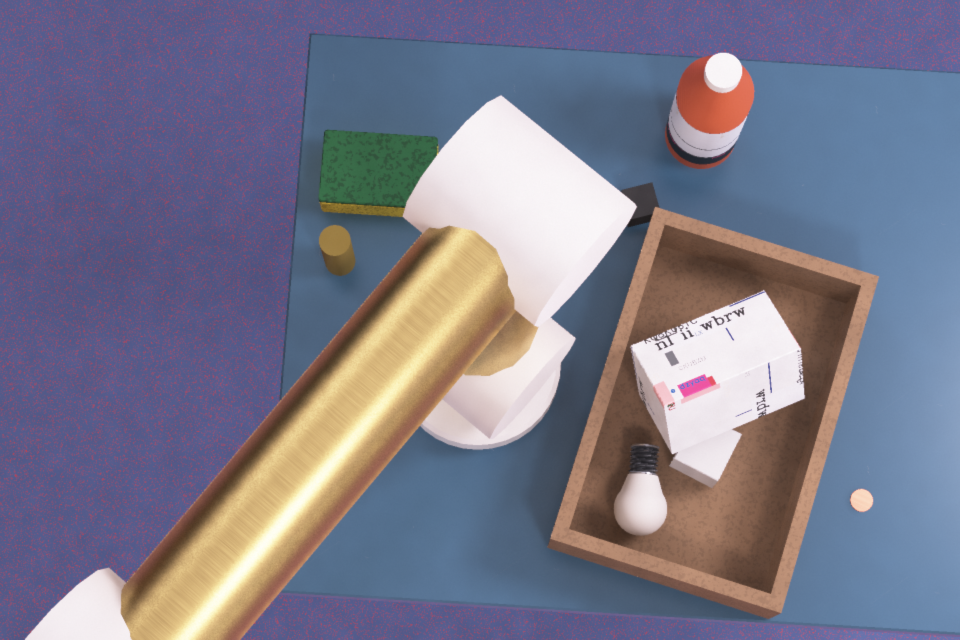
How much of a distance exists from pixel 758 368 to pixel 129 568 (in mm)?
1265

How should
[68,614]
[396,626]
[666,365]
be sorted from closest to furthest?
1. [68,614]
2. [666,365]
3. [396,626]

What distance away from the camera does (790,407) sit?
1842 mm

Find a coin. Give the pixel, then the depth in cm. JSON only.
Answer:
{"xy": [861, 500], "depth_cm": 182.6}

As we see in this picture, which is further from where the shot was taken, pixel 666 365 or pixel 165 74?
pixel 165 74

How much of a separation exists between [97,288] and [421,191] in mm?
1485

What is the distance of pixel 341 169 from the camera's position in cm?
184.8

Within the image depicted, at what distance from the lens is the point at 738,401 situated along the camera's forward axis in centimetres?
174.9

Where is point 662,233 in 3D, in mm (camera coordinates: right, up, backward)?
(159, 75, -1831)

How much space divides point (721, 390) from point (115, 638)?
1.905ft

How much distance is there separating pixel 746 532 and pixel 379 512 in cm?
31.9

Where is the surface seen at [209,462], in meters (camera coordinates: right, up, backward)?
(-0.358, -0.189, -2.776)

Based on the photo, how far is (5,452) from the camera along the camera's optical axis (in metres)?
2.78

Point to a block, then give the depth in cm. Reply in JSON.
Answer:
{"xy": [707, 457], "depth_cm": 178.4}

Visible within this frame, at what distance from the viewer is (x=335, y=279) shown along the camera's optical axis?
73.52 inches

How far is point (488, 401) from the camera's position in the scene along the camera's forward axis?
1.68 meters

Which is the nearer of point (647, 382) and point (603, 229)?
point (603, 229)

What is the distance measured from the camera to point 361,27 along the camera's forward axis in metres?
2.90

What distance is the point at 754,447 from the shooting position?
1834 millimetres
